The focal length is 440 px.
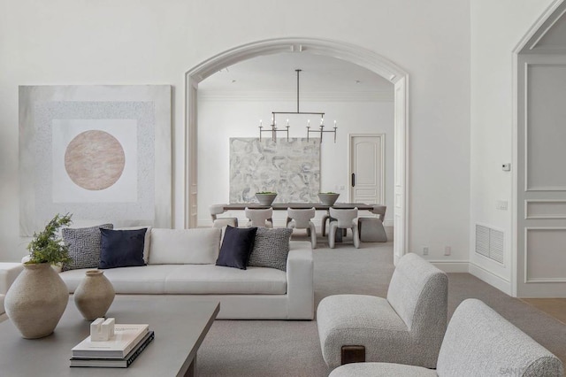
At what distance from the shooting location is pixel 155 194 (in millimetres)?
5582

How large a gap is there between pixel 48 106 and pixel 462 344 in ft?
18.4

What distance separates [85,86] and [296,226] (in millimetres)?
4007

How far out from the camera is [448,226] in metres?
5.64

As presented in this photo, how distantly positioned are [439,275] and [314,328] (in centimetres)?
145

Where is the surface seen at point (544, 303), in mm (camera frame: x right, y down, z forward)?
(2593, 1145, 4324)

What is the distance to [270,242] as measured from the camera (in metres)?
4.12

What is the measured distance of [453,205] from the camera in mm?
5645

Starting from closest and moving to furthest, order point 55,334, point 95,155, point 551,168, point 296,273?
point 55,334 → point 296,273 → point 551,168 → point 95,155

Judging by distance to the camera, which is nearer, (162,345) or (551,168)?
(162,345)

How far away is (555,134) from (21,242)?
646 cm

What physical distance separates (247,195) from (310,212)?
11.1 ft

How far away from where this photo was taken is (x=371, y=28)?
5645 mm

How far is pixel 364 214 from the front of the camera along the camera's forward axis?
10.9m

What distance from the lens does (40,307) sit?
2.23 m

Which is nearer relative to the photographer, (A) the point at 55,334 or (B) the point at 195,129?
(A) the point at 55,334

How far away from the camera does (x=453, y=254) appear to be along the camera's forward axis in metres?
5.66

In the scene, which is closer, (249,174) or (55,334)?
(55,334)

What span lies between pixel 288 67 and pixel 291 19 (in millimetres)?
2880

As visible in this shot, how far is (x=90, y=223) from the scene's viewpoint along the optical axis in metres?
4.70

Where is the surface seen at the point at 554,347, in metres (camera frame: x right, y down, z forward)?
(1.98, 1.16, 3.19)

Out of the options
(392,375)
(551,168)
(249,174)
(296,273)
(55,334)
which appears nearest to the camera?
(392,375)

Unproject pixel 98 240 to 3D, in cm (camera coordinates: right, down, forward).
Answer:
(-175, 49, 413)
